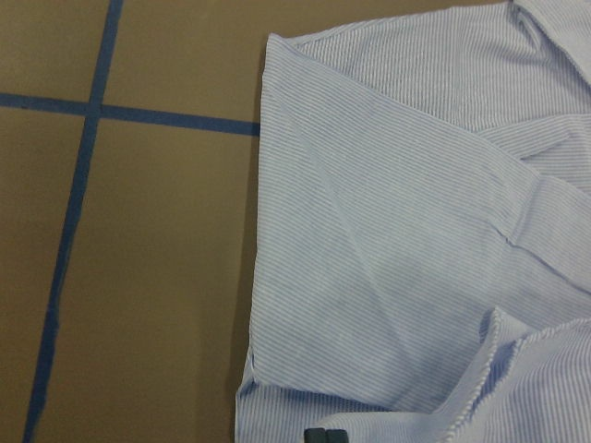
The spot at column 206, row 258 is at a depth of 28.4 cm.
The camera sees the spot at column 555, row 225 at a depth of 29.2 cm.
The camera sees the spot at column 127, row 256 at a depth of 28.2 cm.
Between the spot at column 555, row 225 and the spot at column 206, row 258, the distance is 23.7 cm.
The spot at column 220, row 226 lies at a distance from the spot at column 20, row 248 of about 12.9 cm.
